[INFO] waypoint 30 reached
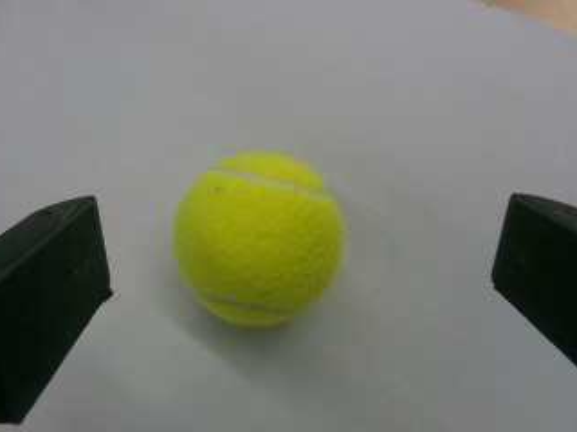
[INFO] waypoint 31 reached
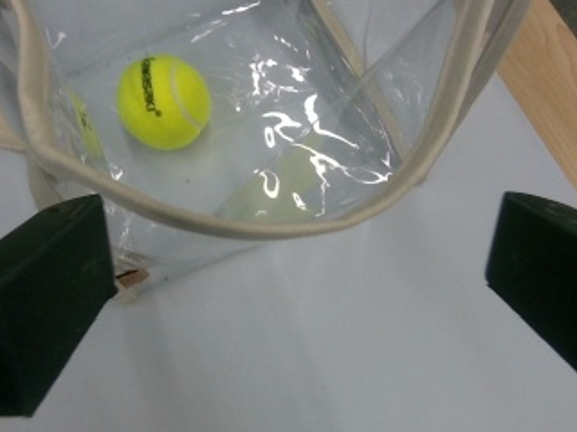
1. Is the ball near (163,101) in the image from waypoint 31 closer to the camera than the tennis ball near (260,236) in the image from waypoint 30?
No.
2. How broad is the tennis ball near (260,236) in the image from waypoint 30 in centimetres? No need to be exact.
Around 6cm.
